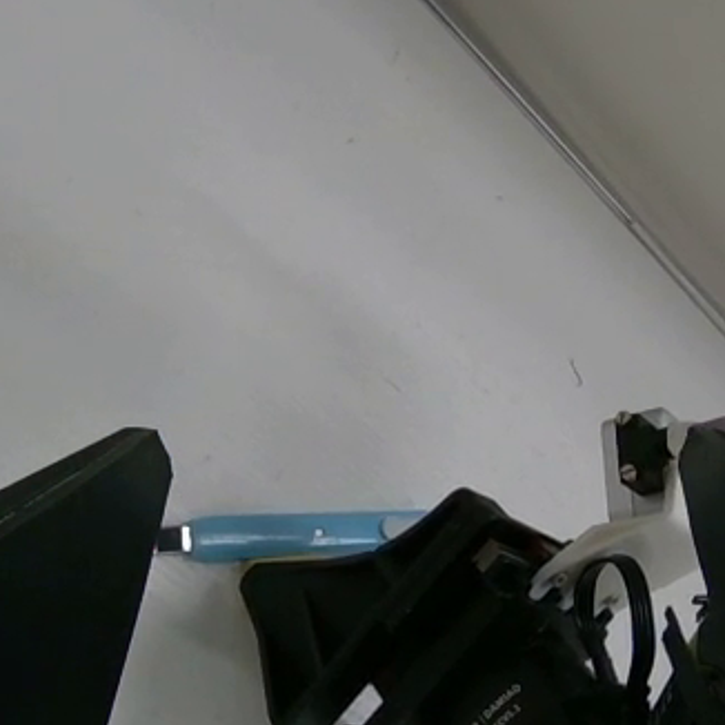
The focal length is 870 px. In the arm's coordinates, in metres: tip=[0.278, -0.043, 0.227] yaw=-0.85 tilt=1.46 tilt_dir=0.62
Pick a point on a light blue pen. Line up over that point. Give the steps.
Light blue pen: pixel (210, 539)
Spot straight below the gripper: (11, 647)
Gap right in the picture: about 0.063 m
Gap up in the picture: about 0.049 m
Picture right, in the arm's axes = (cos(yaw), sin(yaw)) = (cos(-0.85), sin(-0.85)) = (0.660, -0.751)
Picture up, in the arm's axes = (-sin(yaw), cos(yaw)) = (0.751, 0.660)
Move = gap right * picture right + gap up * picture up = 0.063 * (0.660, -0.751) + 0.049 * (0.751, 0.660) = (0.078, -0.015) m
Target = tip + move = (0.278, -0.043) + (0.078, -0.015) = (0.356, -0.058) m
Length of the move = sqrt(0.078^2 + (-0.015)^2) = 0.079 m
Lined up before moving (within 0.02 m)? 0.079 >= 0.02, so no
